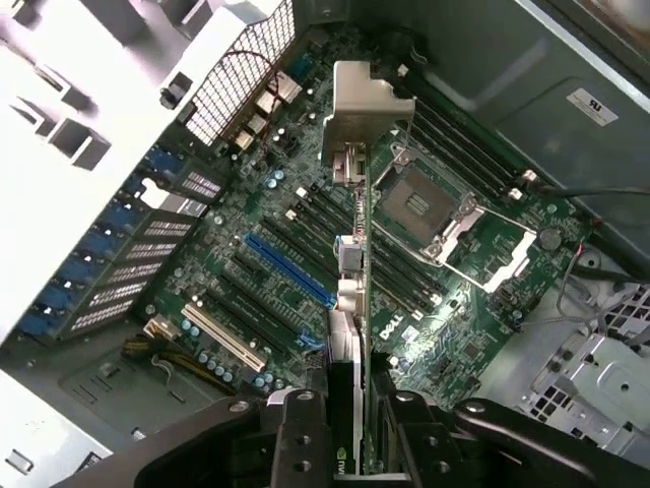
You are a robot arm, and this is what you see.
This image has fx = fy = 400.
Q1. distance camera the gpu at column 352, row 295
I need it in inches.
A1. Roughly 6.0 inches.

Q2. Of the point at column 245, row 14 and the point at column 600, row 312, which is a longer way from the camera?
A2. The point at column 600, row 312.

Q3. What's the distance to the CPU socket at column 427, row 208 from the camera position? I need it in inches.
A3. Roughly 14.0 inches.

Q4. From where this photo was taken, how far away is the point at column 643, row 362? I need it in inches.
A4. Roughly 11.1 inches.

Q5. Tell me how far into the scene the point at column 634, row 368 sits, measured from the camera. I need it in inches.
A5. Roughly 11.0 inches.

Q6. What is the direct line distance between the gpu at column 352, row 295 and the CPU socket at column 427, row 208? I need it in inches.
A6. Roughly 8.9 inches.

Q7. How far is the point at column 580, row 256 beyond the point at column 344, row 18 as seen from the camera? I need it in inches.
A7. Roughly 2.8 inches.

